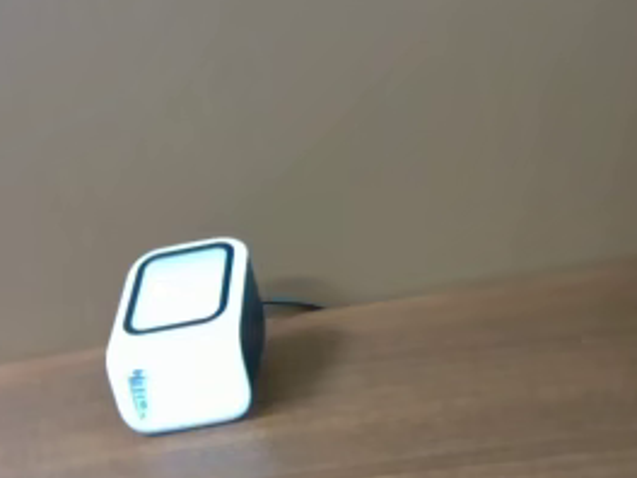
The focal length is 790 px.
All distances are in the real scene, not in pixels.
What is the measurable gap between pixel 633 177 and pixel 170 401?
37.1 centimetres

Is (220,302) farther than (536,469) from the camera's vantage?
Yes

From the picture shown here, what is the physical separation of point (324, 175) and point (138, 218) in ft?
0.50

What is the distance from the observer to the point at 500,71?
560mm

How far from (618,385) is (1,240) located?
1.600ft

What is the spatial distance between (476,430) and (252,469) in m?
0.13

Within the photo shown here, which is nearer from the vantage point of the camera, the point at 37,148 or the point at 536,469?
the point at 536,469

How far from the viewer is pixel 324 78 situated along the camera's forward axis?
0.58 m

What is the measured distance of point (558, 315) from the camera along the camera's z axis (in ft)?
1.77

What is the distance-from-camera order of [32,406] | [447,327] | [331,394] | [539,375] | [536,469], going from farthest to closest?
[32,406] → [447,327] → [331,394] → [539,375] → [536,469]

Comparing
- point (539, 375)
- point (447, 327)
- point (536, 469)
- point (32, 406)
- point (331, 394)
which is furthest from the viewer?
point (32, 406)

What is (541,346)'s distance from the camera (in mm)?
505

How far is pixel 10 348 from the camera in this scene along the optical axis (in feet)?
2.29

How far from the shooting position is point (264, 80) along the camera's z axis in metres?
0.59

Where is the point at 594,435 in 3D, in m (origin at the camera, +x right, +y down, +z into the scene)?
(0.150, 0.106, 0.403)

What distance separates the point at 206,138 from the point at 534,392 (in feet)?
1.01

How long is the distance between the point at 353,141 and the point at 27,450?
31.5 cm

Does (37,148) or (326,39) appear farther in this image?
(37,148)

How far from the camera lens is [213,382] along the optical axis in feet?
1.65

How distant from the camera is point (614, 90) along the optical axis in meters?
0.55

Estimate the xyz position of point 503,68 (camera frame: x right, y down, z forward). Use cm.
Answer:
(13.3, -12.1, 55.9)

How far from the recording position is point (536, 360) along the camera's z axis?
0.49 meters

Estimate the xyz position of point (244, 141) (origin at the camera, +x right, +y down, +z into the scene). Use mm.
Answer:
(-52, -72, 605)
